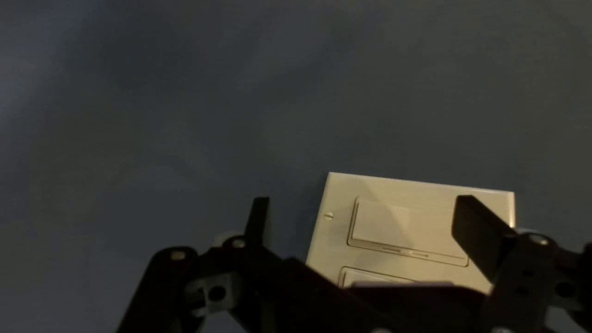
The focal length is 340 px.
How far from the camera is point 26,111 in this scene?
1.235 feet

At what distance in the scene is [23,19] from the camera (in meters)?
0.494

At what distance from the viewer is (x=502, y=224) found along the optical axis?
128 mm

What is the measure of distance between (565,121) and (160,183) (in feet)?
0.982

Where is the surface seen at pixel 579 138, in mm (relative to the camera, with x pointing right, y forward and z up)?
(185, 224, 20)

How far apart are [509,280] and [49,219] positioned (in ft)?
1.081

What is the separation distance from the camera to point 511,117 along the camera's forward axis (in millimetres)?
238

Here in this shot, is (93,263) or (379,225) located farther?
(93,263)

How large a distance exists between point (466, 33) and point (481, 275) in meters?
0.207

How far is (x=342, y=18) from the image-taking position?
329 mm

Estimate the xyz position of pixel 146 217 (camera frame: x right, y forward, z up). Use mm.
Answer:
(-117, 263, -38)

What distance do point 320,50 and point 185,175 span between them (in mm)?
165

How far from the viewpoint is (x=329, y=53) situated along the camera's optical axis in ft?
1.006

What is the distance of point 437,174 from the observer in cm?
22.8

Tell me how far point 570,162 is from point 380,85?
138 mm

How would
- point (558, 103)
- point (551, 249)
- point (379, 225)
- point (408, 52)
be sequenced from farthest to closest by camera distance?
point (408, 52) → point (558, 103) → point (379, 225) → point (551, 249)

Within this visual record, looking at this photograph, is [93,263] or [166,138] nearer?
[93,263]

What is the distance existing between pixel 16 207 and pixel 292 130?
0.256 m

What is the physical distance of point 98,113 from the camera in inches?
13.44

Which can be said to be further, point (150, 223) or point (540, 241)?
point (150, 223)

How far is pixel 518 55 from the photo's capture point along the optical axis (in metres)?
0.264

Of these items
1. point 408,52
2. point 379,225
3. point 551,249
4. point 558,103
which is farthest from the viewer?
point 408,52

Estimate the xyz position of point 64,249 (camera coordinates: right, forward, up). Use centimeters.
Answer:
(-18.3, 26.6, -6.4)
